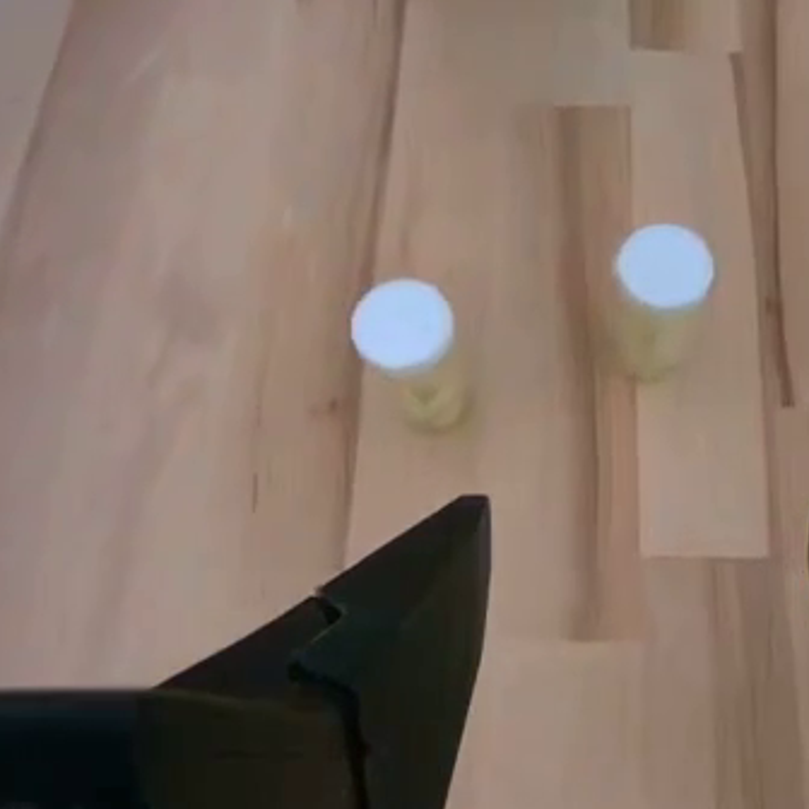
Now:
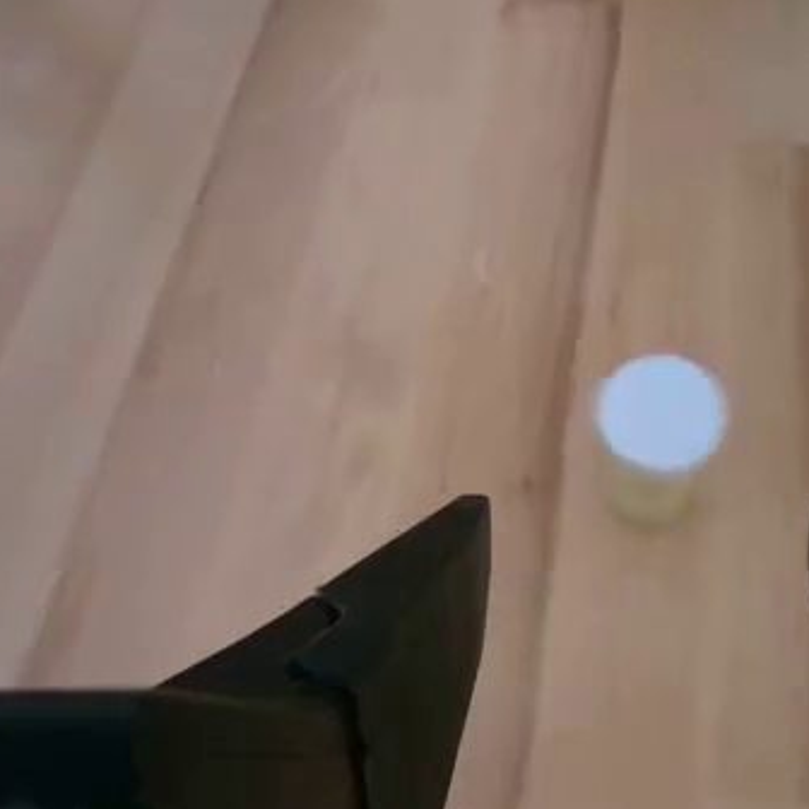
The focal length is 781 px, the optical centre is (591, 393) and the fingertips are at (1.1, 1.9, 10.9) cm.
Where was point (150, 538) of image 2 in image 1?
[1, 477]
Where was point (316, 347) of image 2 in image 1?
[144, 302]
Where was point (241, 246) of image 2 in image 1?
[67, 216]
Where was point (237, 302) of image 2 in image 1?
[66, 264]
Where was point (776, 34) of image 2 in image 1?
[543, 9]
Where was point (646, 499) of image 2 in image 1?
[426, 406]
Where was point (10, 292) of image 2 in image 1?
out of view
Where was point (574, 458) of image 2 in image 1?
[370, 379]
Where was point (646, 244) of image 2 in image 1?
[430, 196]
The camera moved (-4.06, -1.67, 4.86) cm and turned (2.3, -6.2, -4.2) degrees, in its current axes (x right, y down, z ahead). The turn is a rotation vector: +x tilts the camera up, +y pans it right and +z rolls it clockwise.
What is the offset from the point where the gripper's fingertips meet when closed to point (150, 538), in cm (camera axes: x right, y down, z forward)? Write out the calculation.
Match in image 1: (1, 477)
Lens distortion: small
Corrected for the turn = (1, 477) rotated by (-2.3, 6.2, 4.2) degrees = (117, 464)
Shift in y = 464 - 538 = -74 px
Pixels from centre = 464 - 393 = 71 px
Depth = (focal length * move down - pixels from centre * move ahead) / shift = (781 * (-1.67) - 71 * 4.86) / (-74) = (-1304.27 - 345.06) / (-74) = -1649.33 / (-74) = 22.3 cm
Right of the camera: about -12.8 cm
Down from the camera: about 4.1 cm
Offset = (right, down, depth) - fingertips = (-12.8, 4.1, 22.3) - (1.1, 1.9, 10.9) = (-13.9, 2.2, 11.4) cm
Between the fingers? no
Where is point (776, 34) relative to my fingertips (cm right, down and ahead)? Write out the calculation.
Match in image 1: (543, 9)
Lens distortion: small
Corrected for the turn = (543, 9) rotated by (-2.3, 6.2, 4.2) degrees = (654, 47)
Shift in x = 654 - 776 = -122 px
Pixels from centre = 654 - 591 = 63 px
Depth = (focal length * move right - pixels from centre * move ahead) / shift = (781 * (-4.06) - 63 * 4.86) / (-122) = (-3170.86 - 306.18) / (-122) = -3477.04 / (-122) = 28.5 cm
Right of the camera = (x - centre x) * depth / focal length = (776 - 591) * 28.5 / 781 = 6.8 cm
Down from the camera = (y - centre y) * depth / focal length = (34 - 393) * 28.5 / 781 = -13.1 cm
Offset = (right, down, depth) - fingertips = (6.8, -13.1, 28.5) - (1.1, 1.9, 10.9) = (5.7, -15.0, 17.6) cm
Between the fingers? no
